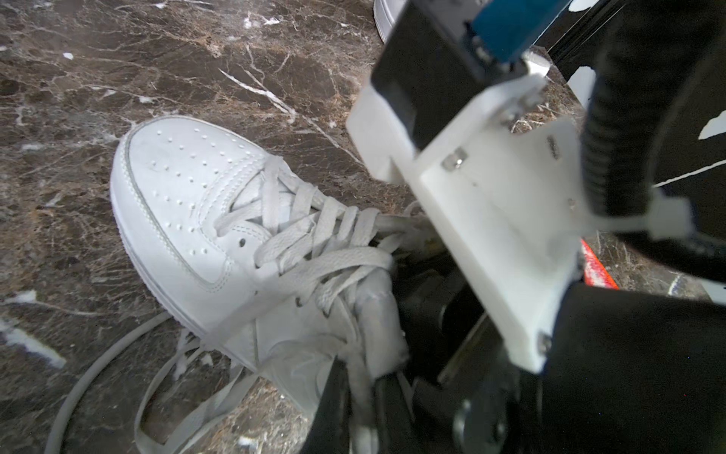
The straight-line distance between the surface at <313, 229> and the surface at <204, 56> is 224mm.
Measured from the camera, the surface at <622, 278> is 331mm away.
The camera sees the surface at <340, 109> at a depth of 274mm.
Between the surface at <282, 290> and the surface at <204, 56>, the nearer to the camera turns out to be the surface at <282, 290>.
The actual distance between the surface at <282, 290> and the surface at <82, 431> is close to 127mm.
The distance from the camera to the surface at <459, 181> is 75mm.
